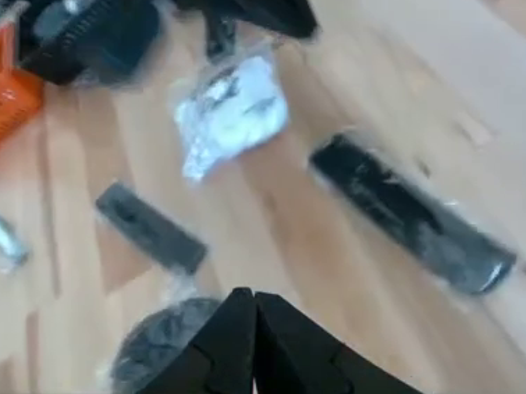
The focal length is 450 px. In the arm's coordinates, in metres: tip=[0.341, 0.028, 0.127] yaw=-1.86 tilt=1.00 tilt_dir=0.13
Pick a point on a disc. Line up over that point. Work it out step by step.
Disc: at (169, 341)
Spot straight below the gripper: (391, 391)
Offset right in the image ≈ -0.124 m
Offset up in the image ≈ 0.039 m
Image right, in the arm's axes = (cos(yaw), sin(yaw)) = (cos(-1.86), sin(-1.86)) = (-0.285, -0.958)
Image up, in the arm's axes = (-sin(yaw), cos(yaw)) = (0.958, -0.285)
Move = offset right × image right + offset up × image up = -0.124 × (-0.285, -0.958) + 0.039 × (0.958, -0.285) = (0.073, 0.108) m
Goal = tip + move = (0.341, 0.028) + (0.073, 0.108) = (0.414, 0.136) m
Distance to move = √(0.073² + 0.108²) = 0.130 m
Lined up before moving (within 0.02 m)? 0.130 ≥ 0.02, so no
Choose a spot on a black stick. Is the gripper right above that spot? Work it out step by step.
Black stick: at (411, 213)
Spot straight below the gripper: (391, 391)
Offset right in the image ≈ 0.028 m
Offset up in the image ≈ 0.088 m
Image right, in the arm's axes = (cos(yaw), sin(yaw)) = (cos(-1.86), sin(-1.86)) = (-0.285, -0.958)
Image up, in the arm's axes = (-sin(yaw), cos(yaw)) = (0.958, -0.285)
Move = offset right × image right + offset up × image up = 0.028 × (-0.285, -0.958) + 0.088 × (0.958, -0.285) = (0.076, -0.052) m
Goal = tip + move = (0.341, 0.028) + (0.076, -0.052) = (0.417, -0.024) m
Distance to move = √(0.076² + (-0.052)²) = 0.092 m
Lined up (within 0.02 m)? 0.092 ≥ 0.02, so no
